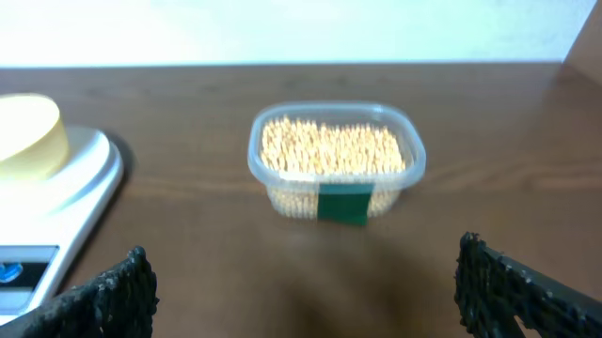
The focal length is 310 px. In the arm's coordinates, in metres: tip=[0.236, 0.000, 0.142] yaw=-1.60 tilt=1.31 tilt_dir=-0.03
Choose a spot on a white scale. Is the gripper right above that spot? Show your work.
White scale: pixel (51, 209)
Spot straight below the gripper: below the image
Gap right in the image ≈ -0.226 m
Gap up in the image ≈ 0.135 m
Image right, in the arm's axes = (cos(yaw), sin(yaw)) = (cos(-1.60), sin(-1.60)) = (-0.029, -1.000)
Image up, in the arm's axes = (-sin(yaw), cos(yaw)) = (1.000, -0.029)
Move = gap right × image right + gap up × image up = -0.226 × (-0.029, -1.000) + 0.135 × (1.000, -0.029) = (0.142, 0.222) m
Target = tip + move = (0.236, 0.000) + (0.142, 0.222) = (0.378, 0.222) m
Distance to move = √(0.142² + 0.222²) = 0.264 m
Lined up (within 0.02 m)? 0.264 ≥ 0.02, so no
